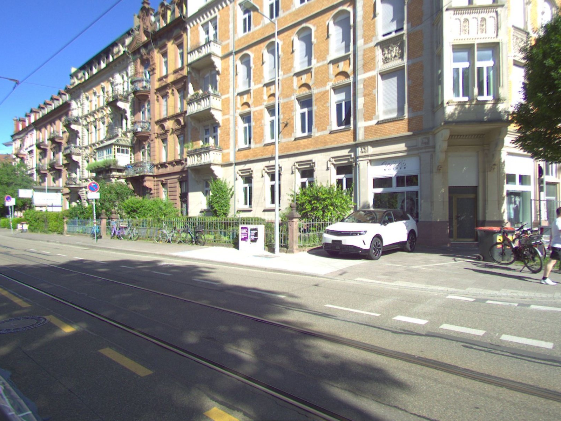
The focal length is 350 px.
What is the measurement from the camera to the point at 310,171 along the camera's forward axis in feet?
74.9

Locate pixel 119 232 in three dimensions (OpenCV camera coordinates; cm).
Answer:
(-983, 127, 2108)

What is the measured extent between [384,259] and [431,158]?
681 cm

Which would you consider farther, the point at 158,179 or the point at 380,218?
the point at 158,179

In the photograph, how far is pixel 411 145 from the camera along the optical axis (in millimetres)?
16078

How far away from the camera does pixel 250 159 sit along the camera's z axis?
2300 centimetres

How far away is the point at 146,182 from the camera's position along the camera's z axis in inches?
1199

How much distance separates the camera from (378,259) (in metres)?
10.8

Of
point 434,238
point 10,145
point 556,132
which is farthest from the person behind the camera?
point 10,145

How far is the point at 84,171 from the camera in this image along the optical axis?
41177mm

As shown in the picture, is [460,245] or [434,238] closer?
[460,245]

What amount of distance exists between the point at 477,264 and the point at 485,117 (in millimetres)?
7233

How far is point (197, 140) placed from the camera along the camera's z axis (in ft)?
87.3

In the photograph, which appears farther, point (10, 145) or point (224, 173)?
point (10, 145)

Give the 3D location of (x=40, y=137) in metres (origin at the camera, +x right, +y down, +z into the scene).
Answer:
(-36.19, -10.70, 52.07)

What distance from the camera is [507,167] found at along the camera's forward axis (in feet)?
52.2

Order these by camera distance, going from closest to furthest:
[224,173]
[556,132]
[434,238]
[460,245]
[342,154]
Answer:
[556,132]
[460,245]
[434,238]
[342,154]
[224,173]

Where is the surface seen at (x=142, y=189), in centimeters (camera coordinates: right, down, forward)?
(-1298, -190, 3264)

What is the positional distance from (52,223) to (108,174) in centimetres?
624

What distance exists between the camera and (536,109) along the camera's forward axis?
1027 centimetres

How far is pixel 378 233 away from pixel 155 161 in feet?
79.3

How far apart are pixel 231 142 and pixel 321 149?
745 centimetres

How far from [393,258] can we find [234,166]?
15.3 metres
